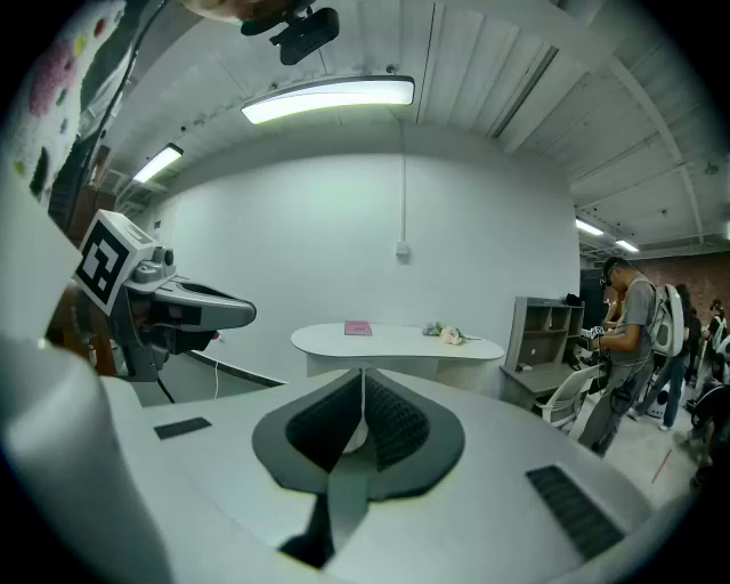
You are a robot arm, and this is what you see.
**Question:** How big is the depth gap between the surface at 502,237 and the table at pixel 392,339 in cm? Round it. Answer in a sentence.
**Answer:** Compared with the table at pixel 392,339, the surface at 502,237 is farther from the lens by 20 centimeters.

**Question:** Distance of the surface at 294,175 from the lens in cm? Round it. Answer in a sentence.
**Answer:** The camera is separated from the surface at 294,175 by 129 centimeters.

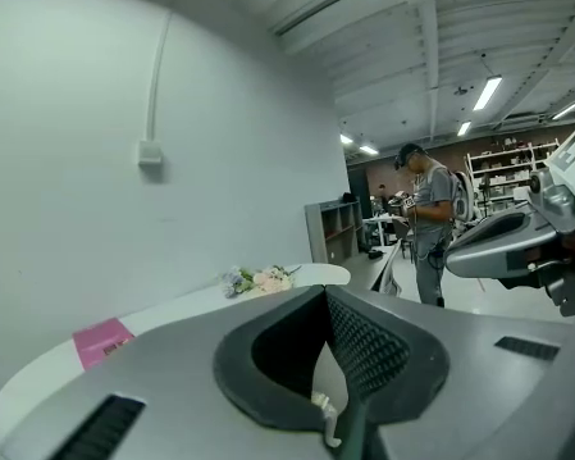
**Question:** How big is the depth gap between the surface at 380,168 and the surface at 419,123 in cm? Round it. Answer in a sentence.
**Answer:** Compared with the surface at 419,123, the surface at 380,168 is farther from the lens by 106 centimeters.

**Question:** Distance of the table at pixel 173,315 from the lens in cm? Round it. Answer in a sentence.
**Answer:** The camera is separated from the table at pixel 173,315 by 61 centimeters.

